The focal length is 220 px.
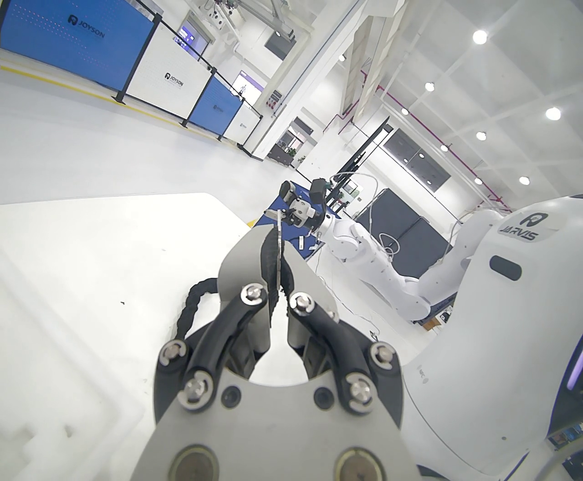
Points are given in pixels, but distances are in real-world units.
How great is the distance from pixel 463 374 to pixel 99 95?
3.814 meters

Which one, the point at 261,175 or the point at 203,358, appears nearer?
the point at 203,358

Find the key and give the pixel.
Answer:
[278,224]

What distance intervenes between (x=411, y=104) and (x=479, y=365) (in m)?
7.505

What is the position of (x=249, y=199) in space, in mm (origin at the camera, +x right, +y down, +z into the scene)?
(-465, -710, 3447)

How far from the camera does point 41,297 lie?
0.261m

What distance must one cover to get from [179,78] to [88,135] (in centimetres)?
233.3

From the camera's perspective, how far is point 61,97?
6.164ft

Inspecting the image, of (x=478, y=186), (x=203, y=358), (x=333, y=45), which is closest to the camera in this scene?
(x=203, y=358)

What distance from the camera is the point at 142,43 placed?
2.510 metres

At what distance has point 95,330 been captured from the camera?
0.279 metres

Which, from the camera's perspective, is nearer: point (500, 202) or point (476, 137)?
point (476, 137)

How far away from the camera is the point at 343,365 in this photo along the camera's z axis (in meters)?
0.066

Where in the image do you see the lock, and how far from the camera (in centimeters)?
(191,304), 40.1 centimeters

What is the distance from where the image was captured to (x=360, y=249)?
1.853 ft

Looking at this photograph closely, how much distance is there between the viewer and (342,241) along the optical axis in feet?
1.841

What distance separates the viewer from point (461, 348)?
338 millimetres

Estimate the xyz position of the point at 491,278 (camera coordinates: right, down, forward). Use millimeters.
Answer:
(340, 55, 329)

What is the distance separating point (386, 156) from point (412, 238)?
3444 mm
